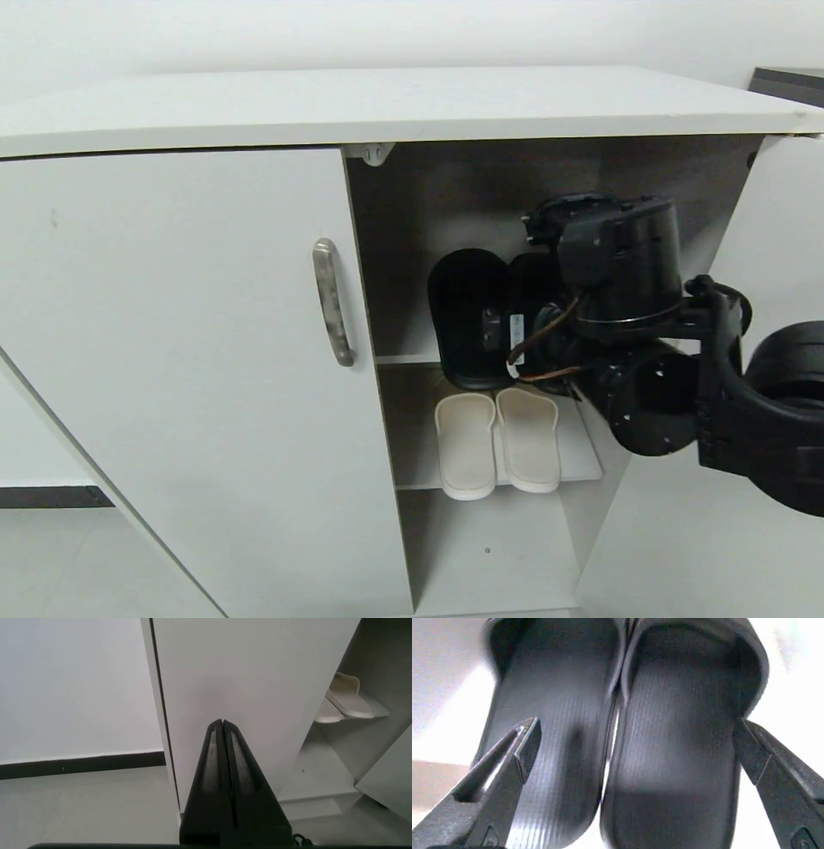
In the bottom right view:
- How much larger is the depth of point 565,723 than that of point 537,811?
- It's 24 mm deeper.
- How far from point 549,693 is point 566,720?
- They're about 26 mm apart.
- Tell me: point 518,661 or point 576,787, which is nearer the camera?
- Point 576,787 is the nearer one.
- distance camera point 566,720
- Depth: 180 mm.
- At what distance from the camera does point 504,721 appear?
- 180 mm from the camera.
